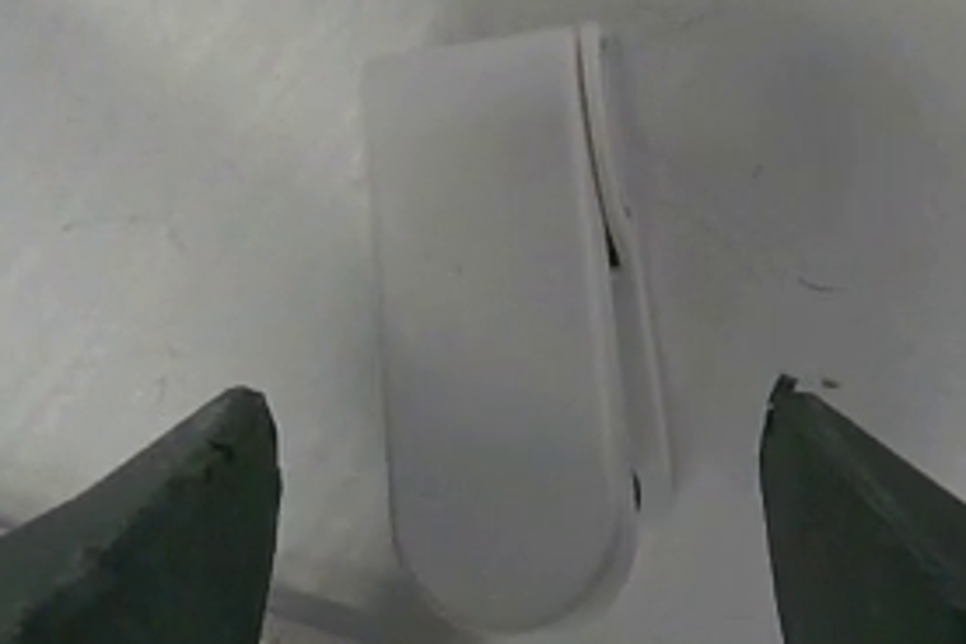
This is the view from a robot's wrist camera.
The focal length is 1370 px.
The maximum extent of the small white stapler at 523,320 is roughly 2.4 in.
